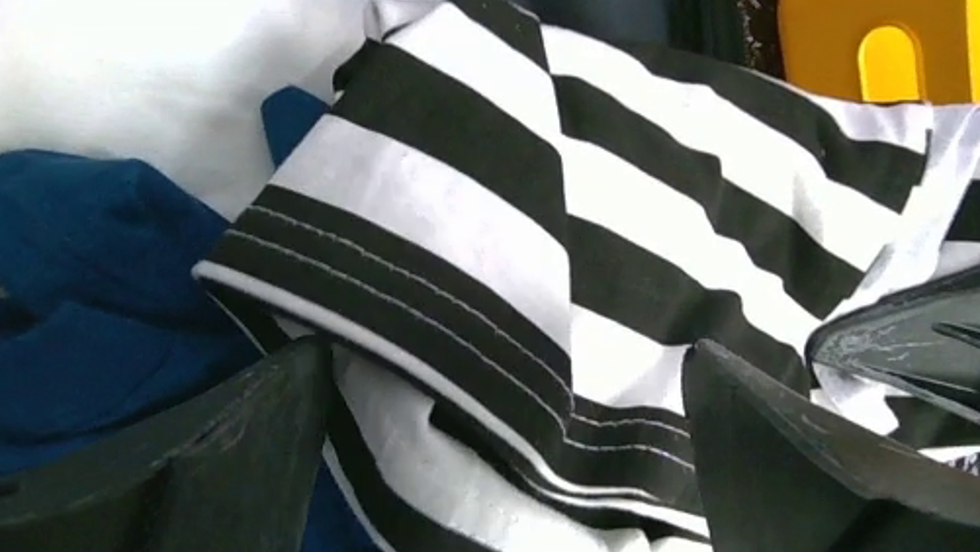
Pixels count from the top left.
Tell me how far the end effector's fingertips are from the white garment at <55, 24>. Measure in millimeters. Reply in plain English.
The separation between the fingertips and the white garment at <55, 24> measures 117 mm.
How far to the side of the end effector does the blue cloth at <104, 335> lie? Measure in millimeters. Reply in plain English.
The left/right gap between the gripper fingers and the blue cloth at <104, 335> measures 78 mm to the left.
